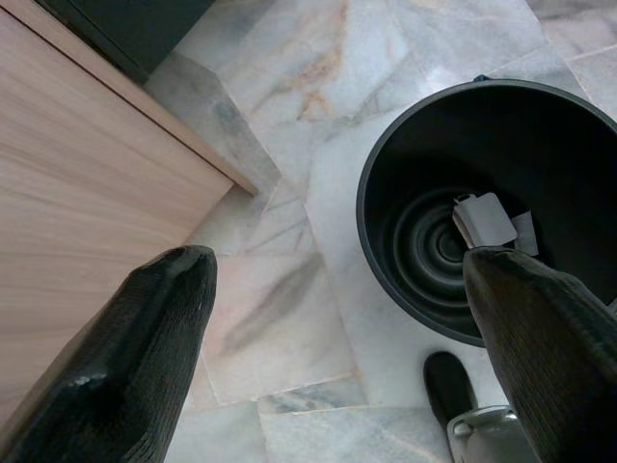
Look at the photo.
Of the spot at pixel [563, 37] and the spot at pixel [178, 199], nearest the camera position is the spot at pixel [178, 199].
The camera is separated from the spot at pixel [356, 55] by 80.3 centimeters.
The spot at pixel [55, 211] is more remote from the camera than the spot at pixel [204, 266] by 35.3 centimeters.
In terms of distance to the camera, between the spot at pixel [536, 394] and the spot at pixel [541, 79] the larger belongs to the spot at pixel [541, 79].
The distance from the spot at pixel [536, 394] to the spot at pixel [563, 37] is 87.4 centimeters.
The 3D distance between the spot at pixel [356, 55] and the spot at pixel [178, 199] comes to 47.5 centimeters.
